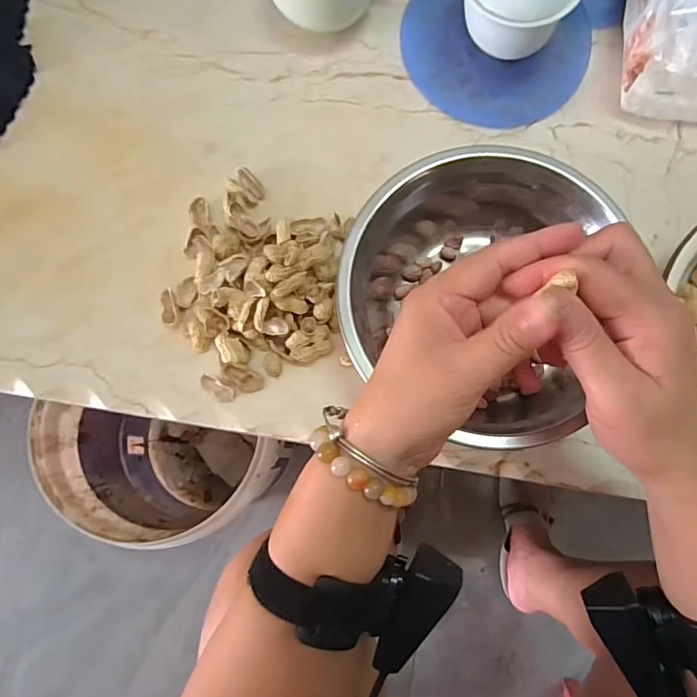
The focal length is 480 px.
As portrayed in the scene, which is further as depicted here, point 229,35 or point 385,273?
point 229,35

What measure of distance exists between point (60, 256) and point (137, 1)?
0.223 meters

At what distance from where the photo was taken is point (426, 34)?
410 mm

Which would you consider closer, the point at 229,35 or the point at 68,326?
the point at 68,326

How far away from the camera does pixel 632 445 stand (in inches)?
7.43

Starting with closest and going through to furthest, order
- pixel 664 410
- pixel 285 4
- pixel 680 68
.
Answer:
pixel 664 410 → pixel 680 68 → pixel 285 4

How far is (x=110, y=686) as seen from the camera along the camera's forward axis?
0.746 meters

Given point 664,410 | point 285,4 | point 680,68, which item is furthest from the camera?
point 285,4

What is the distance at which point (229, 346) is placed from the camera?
1.162 feet

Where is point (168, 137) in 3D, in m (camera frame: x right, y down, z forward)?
(-0.134, -0.162, 0.418)

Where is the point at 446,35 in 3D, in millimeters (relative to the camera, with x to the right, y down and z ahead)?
(86, -254, 410)

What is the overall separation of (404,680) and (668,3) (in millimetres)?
855

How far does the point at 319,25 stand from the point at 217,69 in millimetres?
90

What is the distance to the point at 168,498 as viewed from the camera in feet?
2.473

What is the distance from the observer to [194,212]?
0.393 m

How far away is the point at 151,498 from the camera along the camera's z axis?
2.355ft

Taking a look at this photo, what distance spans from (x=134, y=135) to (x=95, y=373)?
19.1 centimetres

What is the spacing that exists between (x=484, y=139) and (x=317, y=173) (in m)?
0.135

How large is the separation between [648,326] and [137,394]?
333mm

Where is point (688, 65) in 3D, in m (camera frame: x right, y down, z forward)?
(0.248, -0.203, 0.332)

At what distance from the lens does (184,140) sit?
0.415 meters

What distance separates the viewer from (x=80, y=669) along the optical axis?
0.761m

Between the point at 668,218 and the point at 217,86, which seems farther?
the point at 217,86
